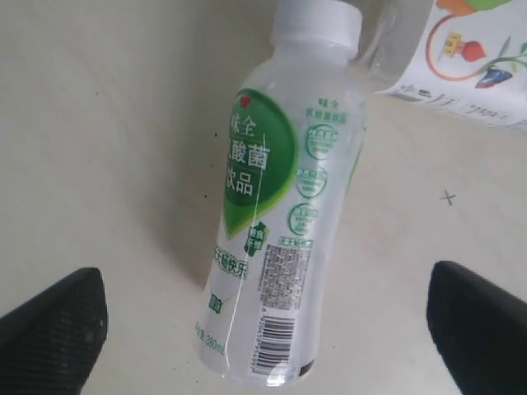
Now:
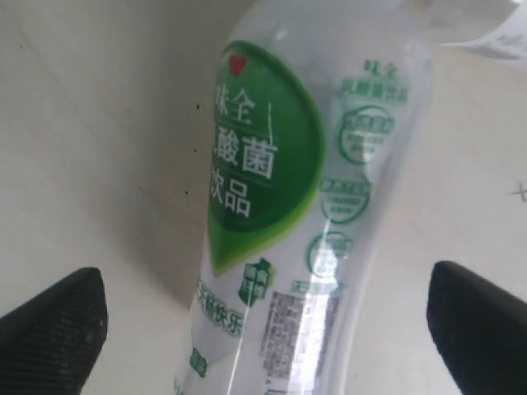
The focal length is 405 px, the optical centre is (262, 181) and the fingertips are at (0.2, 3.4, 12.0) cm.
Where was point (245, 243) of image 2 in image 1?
[249, 213]
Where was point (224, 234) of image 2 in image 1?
[235, 209]
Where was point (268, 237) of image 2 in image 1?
[264, 208]
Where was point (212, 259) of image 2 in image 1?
[226, 228]
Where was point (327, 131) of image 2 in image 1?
[299, 140]
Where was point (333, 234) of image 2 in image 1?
[304, 205]
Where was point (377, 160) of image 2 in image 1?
[330, 158]
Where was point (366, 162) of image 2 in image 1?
[323, 159]
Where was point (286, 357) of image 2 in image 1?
[276, 292]
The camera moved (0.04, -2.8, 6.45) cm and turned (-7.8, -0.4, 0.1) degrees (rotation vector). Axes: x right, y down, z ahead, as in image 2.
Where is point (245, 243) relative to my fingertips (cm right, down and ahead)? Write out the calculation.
Match in image 1: (249, 213)
Lens distortion: small
Without the rotation = (249, 213) rotated by (7.8, 0.4, -0.1) degrees = (252, 158)
Parallax in y = 158 - 243 = -85 px
Pixels from centre = 158 - 181 = -23 px
Depth = (focal length · move down - pixels from centre · move ahead) / parallax = (405 · (-2.8) - (-23) · 6.45) / (-85) = (-1134 - (-148.35)) / (-85) = -985.65 / (-85) = 11.6 cm
Right of the camera = (x - centre x) · depth / focal length = (245 - 262) · 11.6 / 405 = -0.5 cm
Down from the camera = (y - centre y) · depth / focal length = (243 - 181) · 11.6 / 405 = 1.8 cm
From the fingertips = (right, down, depth) - fingertips = (-0.5, 1.8, 11.6) - (0.2, 3.4, 12.0) = (-0.7, -1.6, -0.4) cm
Would the fingertips close on that exact spot? maybe
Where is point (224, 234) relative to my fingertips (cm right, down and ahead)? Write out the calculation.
Match in image 1: (235, 209)
Lens distortion: small
Without the rotation = (235, 209) rotated by (7.8, 0.4, -0.1) degrees = (238, 154)
Parallax in y = 154 - 234 = -80 px
Pixels from centre = 154 - 181 = -27 px
Depth = (focal length · move down - pixels from centre · move ahead) / parallax = (405 · (-2.8) - (-27) · 6.45) / (-80) = (-1134 - (-174.15)) / (-80) = -959.85 / (-80) = 12.0 cm
Right of the camera = (x - centre x) · depth / focal length = (224 - 262) · 12.0 / 405 = -1.1 cm
Down from the camera = (y - centre y) · depth / focal length = (234 - 181) · 12.0 / 405 = 1.6 cm
From the fingertips = (right, down, depth) - fingertips = (-1.1, 1.6, 12.0) - (0.2, 3.4, 12.0) = (-1.3, -1.8, 0.0) cm
Would the fingertips close on that exact spot? maybe
